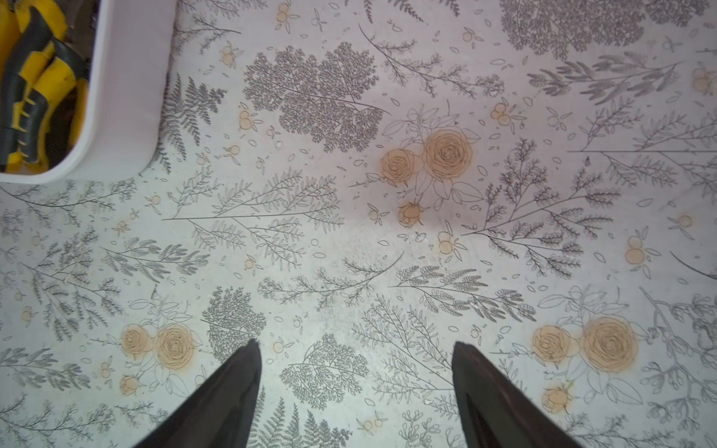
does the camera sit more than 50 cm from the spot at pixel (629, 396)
No
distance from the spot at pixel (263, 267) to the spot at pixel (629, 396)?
About 30.4 cm, straight-line.
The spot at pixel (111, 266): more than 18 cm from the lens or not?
Yes
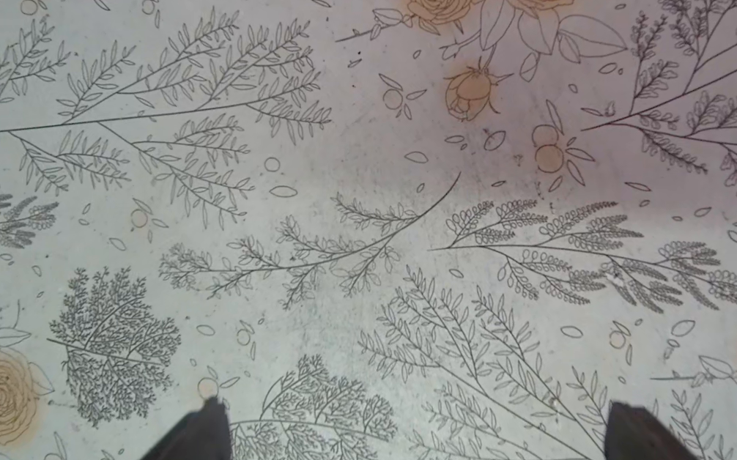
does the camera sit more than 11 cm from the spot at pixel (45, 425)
Yes
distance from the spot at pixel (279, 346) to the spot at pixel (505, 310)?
About 9.3 cm, straight-line.
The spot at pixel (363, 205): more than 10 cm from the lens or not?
Yes
